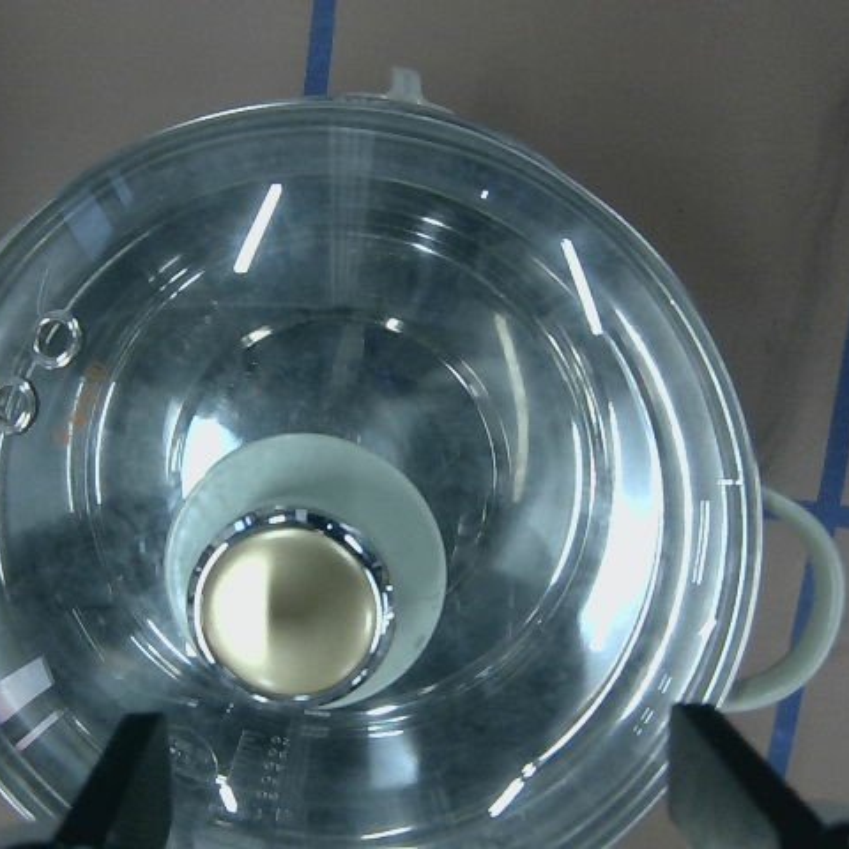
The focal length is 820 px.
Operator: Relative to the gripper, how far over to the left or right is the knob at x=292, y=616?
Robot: Left: 0.024 m.
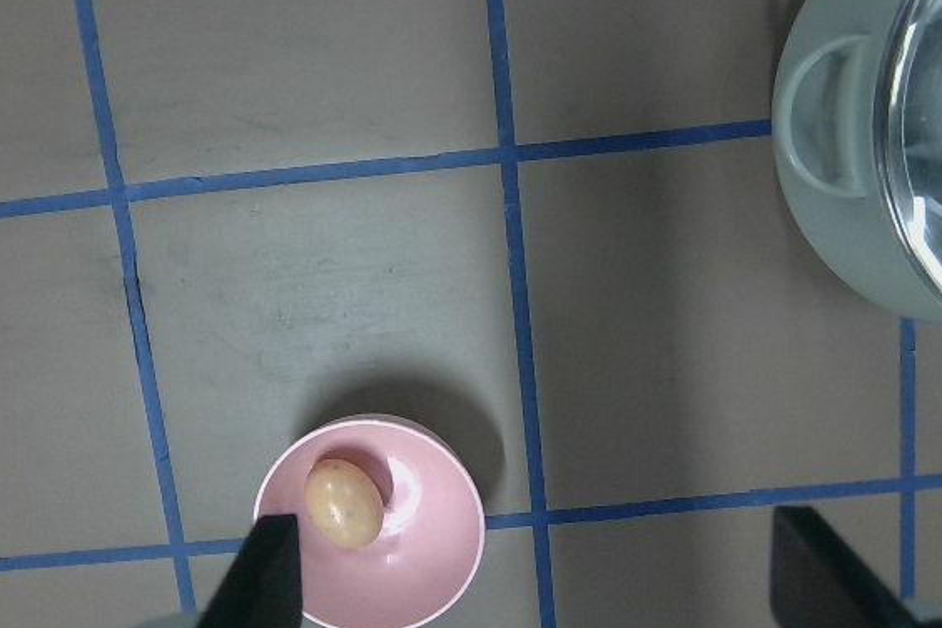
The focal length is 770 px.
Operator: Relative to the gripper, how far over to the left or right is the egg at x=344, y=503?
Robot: Left: 0.087 m.
